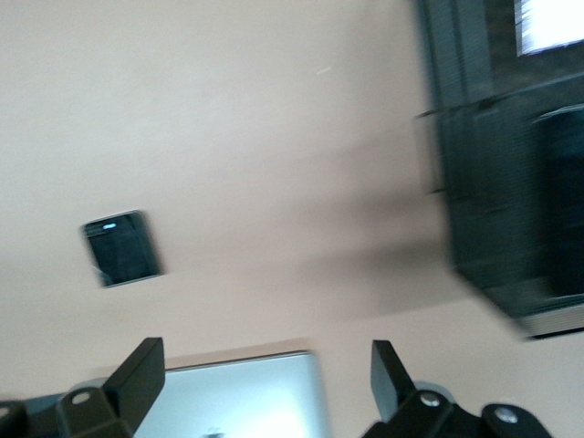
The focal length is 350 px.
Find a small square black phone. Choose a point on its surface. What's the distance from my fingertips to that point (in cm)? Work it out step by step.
Where the fingertips would meet: at (271, 348), depth ~ 16.4 cm
Small square black phone: at (119, 239), depth ~ 42.6 cm
Ahead = object depth - fingertip depth = 42.6 - 16.4 = 26.2 cm
Right of the fingertips ~ -20.2 cm
Down from the fingertips ~ -3.7 cm
Straight-line distance = sqrt(ahead**2 + right**2 + down**2) = sqrt(26.2**2 + (-20.2)**2 + (-3.7)**2) = 33.3 cm
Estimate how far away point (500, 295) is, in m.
0.33
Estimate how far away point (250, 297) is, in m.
0.44
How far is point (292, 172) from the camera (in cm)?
41.0
